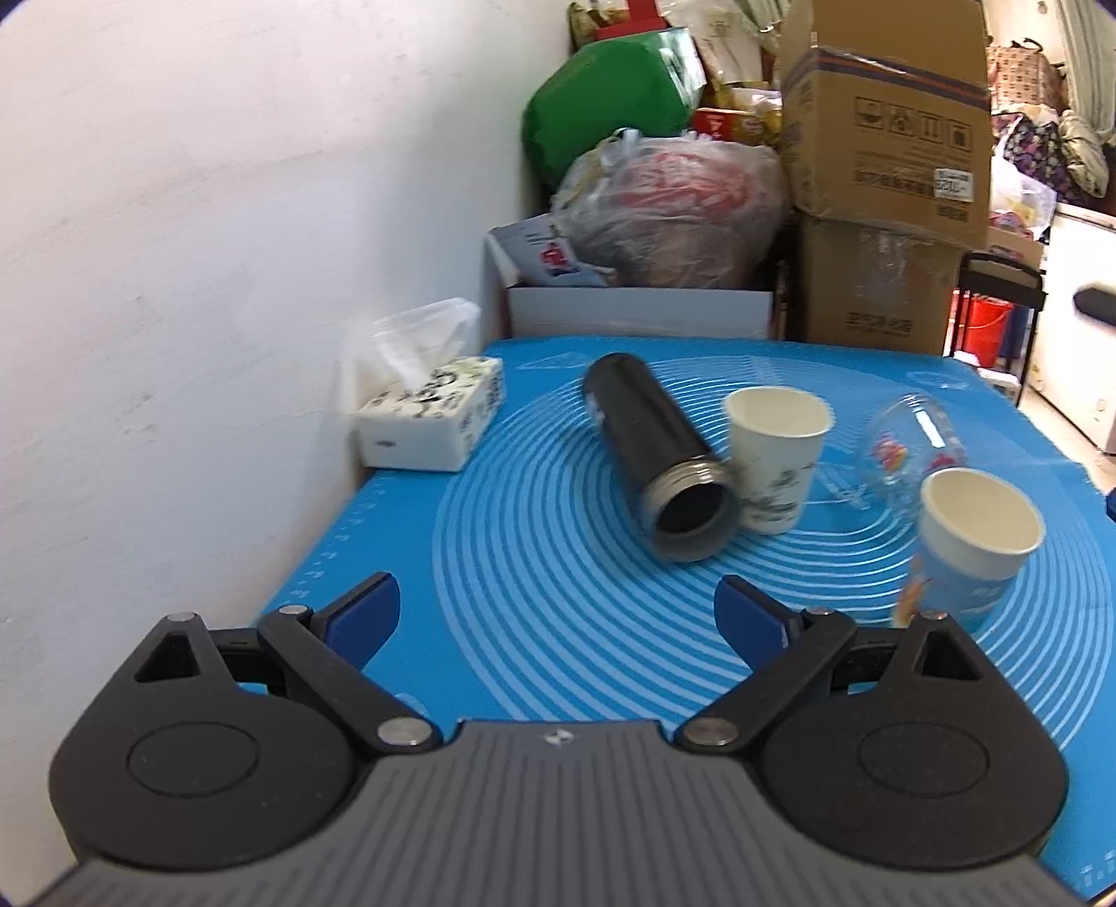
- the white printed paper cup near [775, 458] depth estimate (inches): 11
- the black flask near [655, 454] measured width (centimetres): 5
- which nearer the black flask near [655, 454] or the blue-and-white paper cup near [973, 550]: blue-and-white paper cup
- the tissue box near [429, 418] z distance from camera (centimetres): 39
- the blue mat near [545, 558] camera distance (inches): 13
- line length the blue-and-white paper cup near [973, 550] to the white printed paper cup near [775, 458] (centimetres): 13
